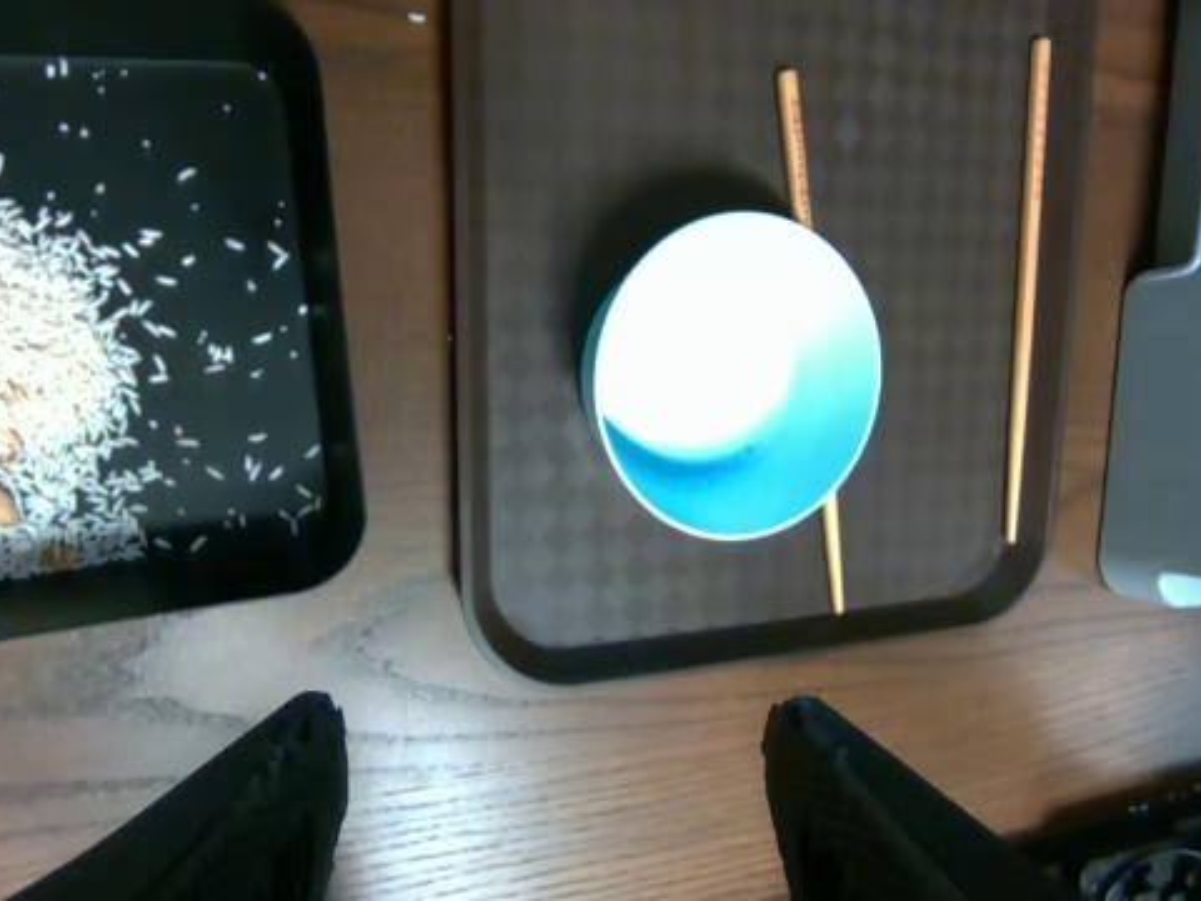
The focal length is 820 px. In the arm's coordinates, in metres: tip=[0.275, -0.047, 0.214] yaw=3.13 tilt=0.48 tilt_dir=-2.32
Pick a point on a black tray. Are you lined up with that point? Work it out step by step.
Black tray: pixel (616, 123)
Where the gripper would land: (366, 494)
Gap right in the image ~ 0.101 m
Gap up in the image ~ 0.139 m
Image right, in the arm's axes = (cos(yaw), sin(yaw)) = (cos(3.13), sin(3.13)) = (-1.000, 0.012)
Image up, in the arm's axes = (-sin(yaw), cos(yaw)) = (-0.012, -1.000)
Move = gap right * image right + gap up * image up = 0.101 * (-1.000, 0.012) + 0.139 * (-0.012, -1.000) = (-0.103, -0.138) m
Goal = tip + move = (0.275, -0.047) + (-0.103, -0.138) = (0.172, -0.185) m
Distance to move = sqrt((-0.103)**2 + (-0.138)**2) = 0.172 m
Lined up (within 0.02 m)? 0.172 >= 0.02, so no
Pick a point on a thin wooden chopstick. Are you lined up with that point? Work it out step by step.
Thin wooden chopstick: pixel (789, 101)
Where the gripper would land: (366, 494)
Gap right in the image ~ 0.179 m
Gap up in the image ~ 0.156 m
Image right, in the arm's axes = (cos(yaw), sin(yaw)) = (cos(3.13), sin(3.13)) = (-1.000, 0.012)
Image up, in the arm's axes = (-sin(yaw), cos(yaw)) = (-0.012, -1.000)
Move = gap right * image right + gap up * image up = 0.179 * (-1.000, 0.012) + 0.156 * (-0.012, -1.000) = (-0.181, -0.154) m
Goal = tip + move = (0.275, -0.047) + (-0.181, -0.154) = (0.094, -0.201) m
Distance to move = sqrt((-0.181)**2 + (-0.154)**2) = 0.238 m
Lined up (within 0.02 m)? 0.238 >= 0.02, so no
